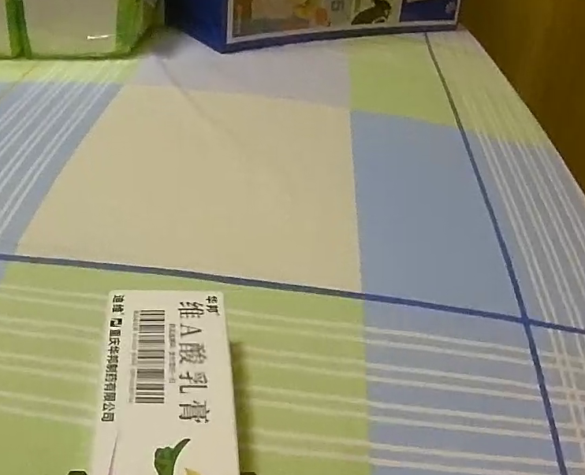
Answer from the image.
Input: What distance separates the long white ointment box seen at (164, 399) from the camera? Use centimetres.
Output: It's roughly 13.9 cm from the lens.
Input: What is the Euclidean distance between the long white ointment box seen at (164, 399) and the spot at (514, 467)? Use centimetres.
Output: My estimate is 12.8 cm.
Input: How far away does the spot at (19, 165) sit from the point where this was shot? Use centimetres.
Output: Its depth is about 28.4 cm.
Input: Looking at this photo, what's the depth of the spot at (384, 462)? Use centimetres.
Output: Maybe 18.1 cm.
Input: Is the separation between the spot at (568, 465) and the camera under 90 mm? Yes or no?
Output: no
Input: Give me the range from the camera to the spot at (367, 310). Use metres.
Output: Estimated at 0.235 m.
